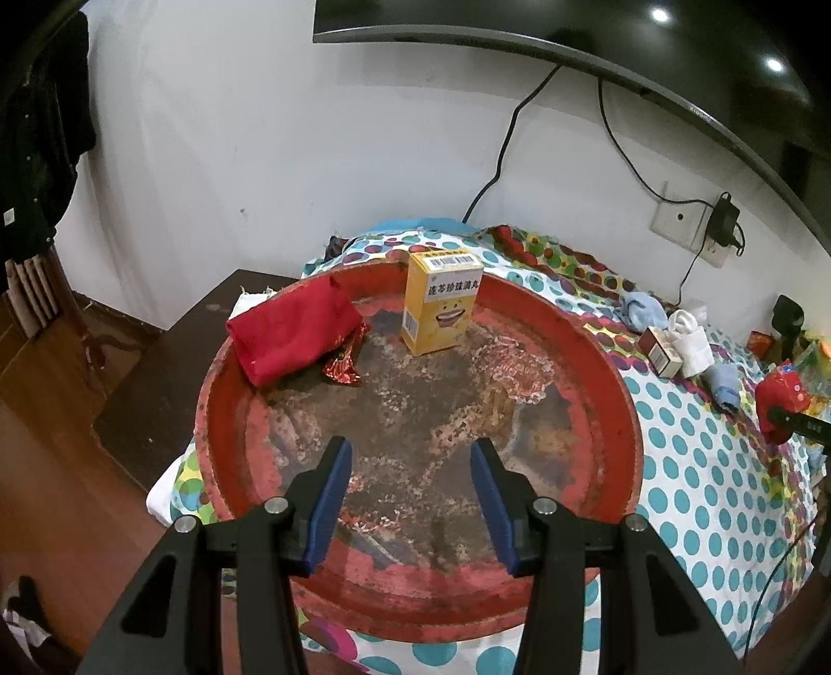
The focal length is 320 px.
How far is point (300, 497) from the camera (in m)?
0.079
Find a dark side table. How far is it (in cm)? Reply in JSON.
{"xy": [171, 374], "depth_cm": 40.4}
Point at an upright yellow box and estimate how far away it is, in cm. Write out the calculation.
Pixel: (442, 307)
Edge pixels: (404, 299), (475, 305)
Size in the image = √((475 - 404)² + (305 - 299)²) = 71 px
Actual size ≈ 5.8 cm
Depth = focal length · actual size / size in the image = 320 · 5.8 / 71 = 26.1 cm
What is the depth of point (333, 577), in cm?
14.2
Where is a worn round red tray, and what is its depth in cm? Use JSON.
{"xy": [618, 404], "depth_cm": 21.5}
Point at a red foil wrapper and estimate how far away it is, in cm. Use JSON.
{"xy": [345, 361], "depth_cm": 23.9}
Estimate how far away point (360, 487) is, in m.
0.186
